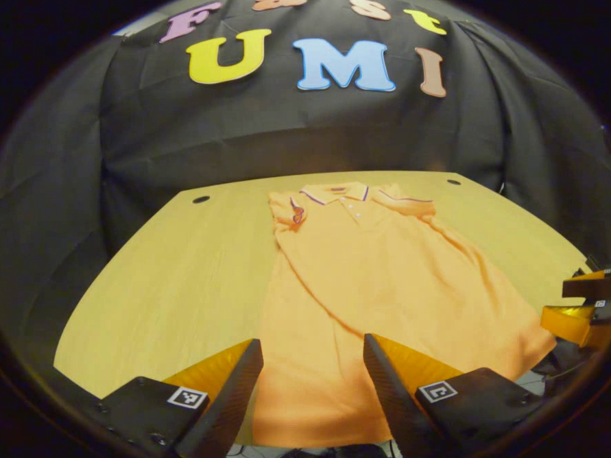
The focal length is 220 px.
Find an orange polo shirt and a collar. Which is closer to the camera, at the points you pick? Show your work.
Orange polo shirt: pixel (380, 273), depth: about 30.0 cm
Collar: pixel (325, 193), depth: about 57.7 cm
Compare the depths: 30.0 < 57.7
Closer: orange polo shirt
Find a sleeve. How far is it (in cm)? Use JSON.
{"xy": [389, 195], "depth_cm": 51.5}
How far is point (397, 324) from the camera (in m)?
0.221
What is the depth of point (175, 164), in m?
0.719
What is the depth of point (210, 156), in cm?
72.2
